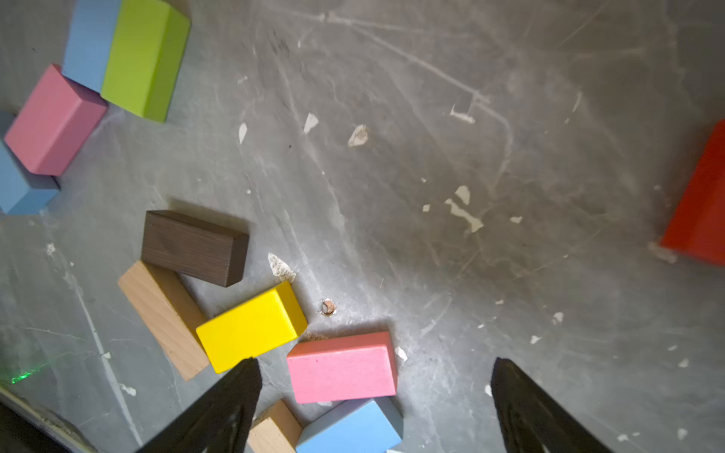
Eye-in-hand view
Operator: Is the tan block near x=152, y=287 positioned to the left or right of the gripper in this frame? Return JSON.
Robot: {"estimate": "left"}
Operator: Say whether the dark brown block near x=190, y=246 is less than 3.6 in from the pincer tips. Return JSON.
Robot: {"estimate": false}
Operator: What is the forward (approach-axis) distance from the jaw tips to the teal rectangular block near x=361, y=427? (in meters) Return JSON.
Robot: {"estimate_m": 0.022}
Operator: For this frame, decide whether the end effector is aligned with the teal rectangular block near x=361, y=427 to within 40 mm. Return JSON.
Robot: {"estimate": false}
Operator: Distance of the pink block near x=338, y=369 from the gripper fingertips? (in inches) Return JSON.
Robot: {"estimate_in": 2.4}
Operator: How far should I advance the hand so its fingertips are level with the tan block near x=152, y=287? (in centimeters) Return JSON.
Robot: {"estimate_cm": 6.5}
